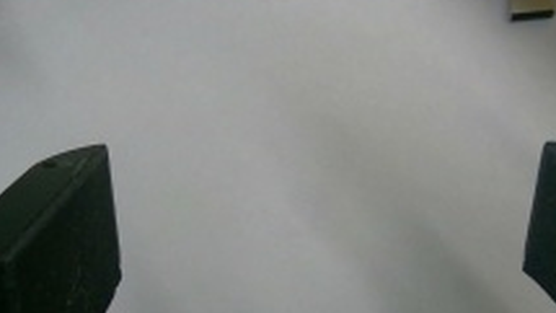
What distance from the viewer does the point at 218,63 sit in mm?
191

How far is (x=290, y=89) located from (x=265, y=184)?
3.3cm

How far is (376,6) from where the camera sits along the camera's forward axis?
0.602 ft

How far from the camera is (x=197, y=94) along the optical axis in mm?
188

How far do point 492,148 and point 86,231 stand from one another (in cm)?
11.1

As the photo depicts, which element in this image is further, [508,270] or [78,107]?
[78,107]

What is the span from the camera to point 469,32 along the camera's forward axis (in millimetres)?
170

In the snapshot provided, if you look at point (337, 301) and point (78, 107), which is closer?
point (337, 301)

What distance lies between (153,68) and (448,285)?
0.399 feet

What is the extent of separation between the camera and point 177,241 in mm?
167

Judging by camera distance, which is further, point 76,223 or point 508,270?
point 508,270

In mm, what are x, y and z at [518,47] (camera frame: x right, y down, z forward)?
(70, -31, 164)

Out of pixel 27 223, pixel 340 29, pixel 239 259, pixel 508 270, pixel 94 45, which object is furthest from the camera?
pixel 94 45

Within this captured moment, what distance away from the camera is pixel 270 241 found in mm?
159

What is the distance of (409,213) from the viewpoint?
0.15 meters

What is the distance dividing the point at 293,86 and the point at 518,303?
91mm

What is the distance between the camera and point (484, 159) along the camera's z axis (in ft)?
0.50

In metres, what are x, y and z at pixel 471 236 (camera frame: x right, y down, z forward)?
(0.050, 0.021, 0.144)

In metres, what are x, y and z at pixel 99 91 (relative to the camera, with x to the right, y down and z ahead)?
(-0.063, -0.023, 0.201)

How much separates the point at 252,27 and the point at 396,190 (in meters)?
0.08

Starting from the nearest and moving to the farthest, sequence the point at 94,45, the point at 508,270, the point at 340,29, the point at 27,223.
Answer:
the point at 27,223, the point at 508,270, the point at 340,29, the point at 94,45

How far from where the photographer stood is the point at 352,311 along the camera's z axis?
145mm

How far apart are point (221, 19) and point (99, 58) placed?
0.05 meters
